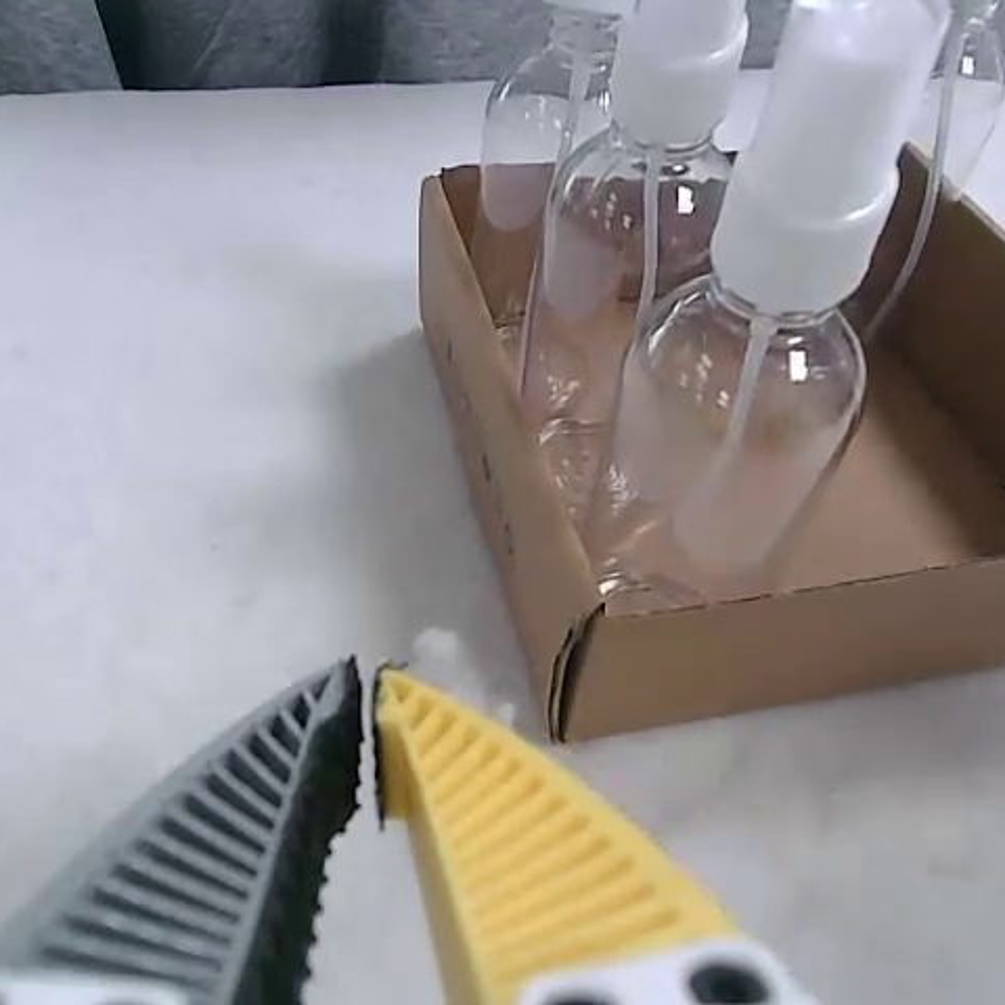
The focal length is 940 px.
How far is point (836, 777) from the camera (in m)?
0.218
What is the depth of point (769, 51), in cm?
46.6
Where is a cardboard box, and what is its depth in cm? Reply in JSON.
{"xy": [934, 470], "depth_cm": 28.0}
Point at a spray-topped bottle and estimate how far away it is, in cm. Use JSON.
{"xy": [744, 377], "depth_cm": 16.2}
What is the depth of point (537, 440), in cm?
20.6
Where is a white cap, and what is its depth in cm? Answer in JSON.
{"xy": [813, 187], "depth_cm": 13.0}
